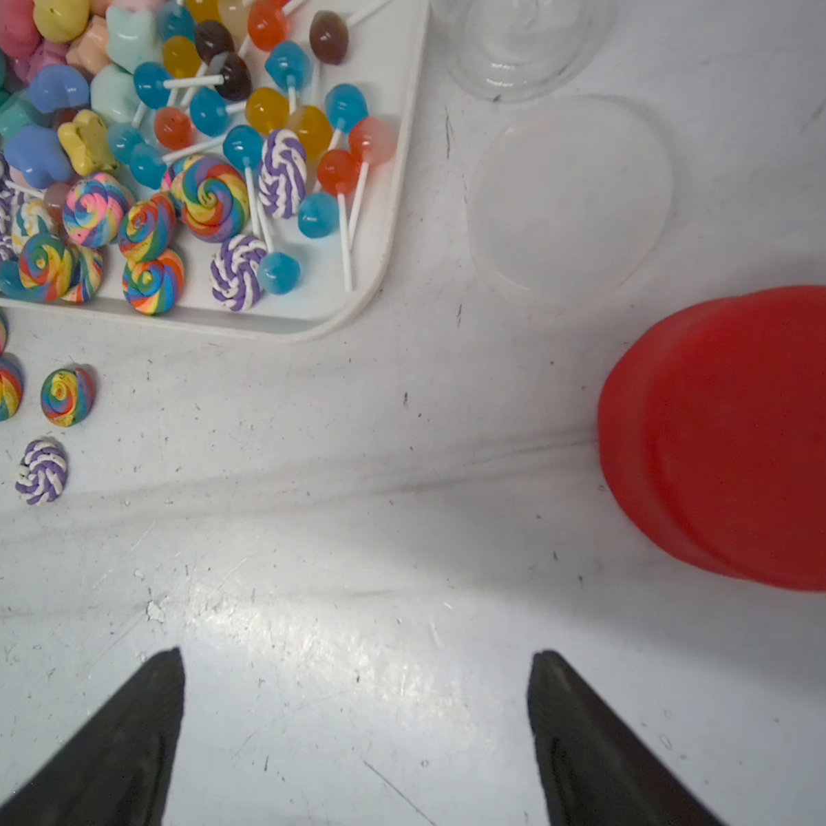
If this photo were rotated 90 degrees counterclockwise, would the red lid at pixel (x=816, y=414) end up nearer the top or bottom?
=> top
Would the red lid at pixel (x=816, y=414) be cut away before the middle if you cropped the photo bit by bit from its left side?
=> no
